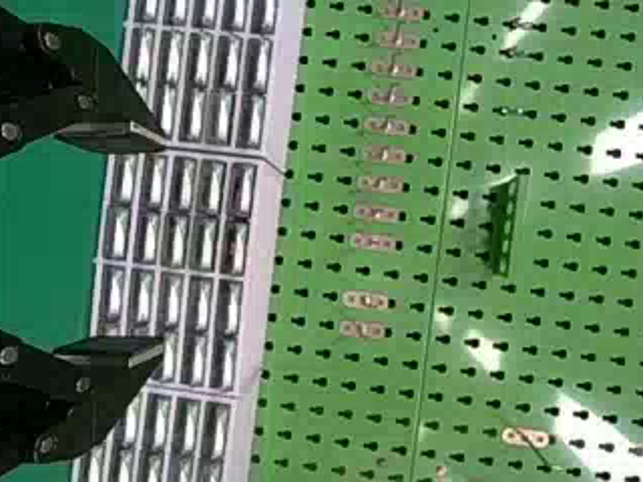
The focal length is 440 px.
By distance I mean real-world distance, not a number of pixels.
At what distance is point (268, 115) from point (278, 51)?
0.10m

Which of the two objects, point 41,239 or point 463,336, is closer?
point 41,239

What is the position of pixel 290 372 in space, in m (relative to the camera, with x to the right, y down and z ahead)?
(-0.053, 0.228, 0.753)

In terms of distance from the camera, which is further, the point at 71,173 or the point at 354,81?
the point at 354,81

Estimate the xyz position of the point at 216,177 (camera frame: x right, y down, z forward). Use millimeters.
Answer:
(-141, -85, 596)

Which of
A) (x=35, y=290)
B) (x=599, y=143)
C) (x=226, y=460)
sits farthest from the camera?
(x=599, y=143)

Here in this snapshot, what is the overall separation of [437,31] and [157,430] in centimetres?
76.3

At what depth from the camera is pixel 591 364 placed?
27.57 inches

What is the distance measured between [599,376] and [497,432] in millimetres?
198

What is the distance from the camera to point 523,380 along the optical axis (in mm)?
728

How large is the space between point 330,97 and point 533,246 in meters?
0.43

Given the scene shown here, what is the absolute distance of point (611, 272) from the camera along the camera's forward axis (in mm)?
698

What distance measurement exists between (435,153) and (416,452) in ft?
1.69

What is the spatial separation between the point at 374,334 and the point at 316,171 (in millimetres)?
297

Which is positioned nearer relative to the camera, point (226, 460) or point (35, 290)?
point (35, 290)

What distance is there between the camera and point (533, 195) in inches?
28.09

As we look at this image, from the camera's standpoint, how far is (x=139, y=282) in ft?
2.03

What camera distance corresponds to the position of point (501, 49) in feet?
2.36

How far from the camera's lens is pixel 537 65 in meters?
0.71

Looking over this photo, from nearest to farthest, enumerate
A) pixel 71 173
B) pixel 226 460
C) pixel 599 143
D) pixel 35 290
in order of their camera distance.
pixel 35 290
pixel 71 173
pixel 226 460
pixel 599 143

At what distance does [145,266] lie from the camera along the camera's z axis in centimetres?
61.6

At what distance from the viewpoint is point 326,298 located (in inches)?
29.61

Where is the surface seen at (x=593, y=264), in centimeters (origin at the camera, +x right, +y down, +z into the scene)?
(46.1, 3.9, 70.2)
